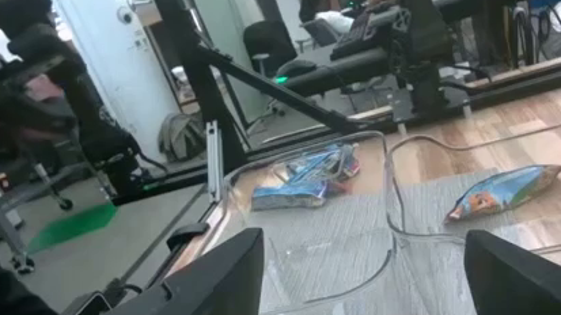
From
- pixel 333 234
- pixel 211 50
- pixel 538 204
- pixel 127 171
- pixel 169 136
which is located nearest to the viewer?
pixel 538 204

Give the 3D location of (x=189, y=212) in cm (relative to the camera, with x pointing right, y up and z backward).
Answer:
(-14.9, -9.2, -75.3)

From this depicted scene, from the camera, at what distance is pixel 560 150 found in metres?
0.490

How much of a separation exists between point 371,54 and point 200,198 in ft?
2.180

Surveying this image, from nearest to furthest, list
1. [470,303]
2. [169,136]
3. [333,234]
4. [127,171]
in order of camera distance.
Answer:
[470,303] → [333,234] → [127,171] → [169,136]

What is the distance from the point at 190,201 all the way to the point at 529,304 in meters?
0.815

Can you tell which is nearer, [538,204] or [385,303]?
[385,303]

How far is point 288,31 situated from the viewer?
405.2 centimetres

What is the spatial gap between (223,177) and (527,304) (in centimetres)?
72.7

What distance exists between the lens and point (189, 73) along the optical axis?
2.629ft

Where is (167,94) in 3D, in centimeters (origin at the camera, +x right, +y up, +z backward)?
(-110.6, 62.5, -453.9)

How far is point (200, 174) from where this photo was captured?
88.6 cm

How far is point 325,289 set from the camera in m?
0.415

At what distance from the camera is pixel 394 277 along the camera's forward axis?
392mm

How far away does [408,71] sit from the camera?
71.1 cm

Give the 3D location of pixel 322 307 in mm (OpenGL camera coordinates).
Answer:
(39, -136, -394)

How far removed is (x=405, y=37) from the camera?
67.5 cm

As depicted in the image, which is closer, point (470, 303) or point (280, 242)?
point (470, 303)

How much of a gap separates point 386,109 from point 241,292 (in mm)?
783

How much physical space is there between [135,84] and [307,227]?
411.4cm

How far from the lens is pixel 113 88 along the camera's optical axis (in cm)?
423.9

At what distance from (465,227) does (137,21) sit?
4.415 m

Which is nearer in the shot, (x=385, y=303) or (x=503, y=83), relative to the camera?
(x=385, y=303)
